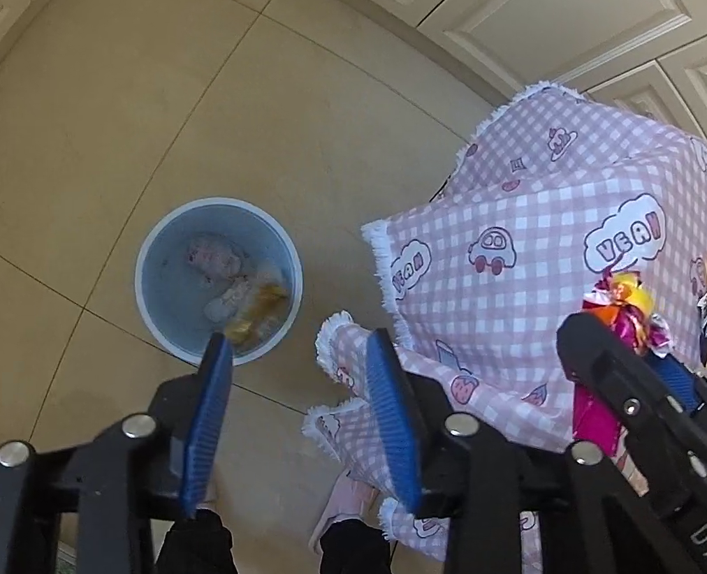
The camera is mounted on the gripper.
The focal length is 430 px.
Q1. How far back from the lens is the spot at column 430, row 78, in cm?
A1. Roughly 103.4 centimetres.

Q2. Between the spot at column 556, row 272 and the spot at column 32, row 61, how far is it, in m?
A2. Roughly 1.045 metres.

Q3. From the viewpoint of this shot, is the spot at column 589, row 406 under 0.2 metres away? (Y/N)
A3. Y.

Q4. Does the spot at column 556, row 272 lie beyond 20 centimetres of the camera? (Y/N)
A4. Y.

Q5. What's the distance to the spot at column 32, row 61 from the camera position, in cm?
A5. Roughly 65.2 centimetres.

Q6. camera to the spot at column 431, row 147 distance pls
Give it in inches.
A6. Roughly 40.5 inches.

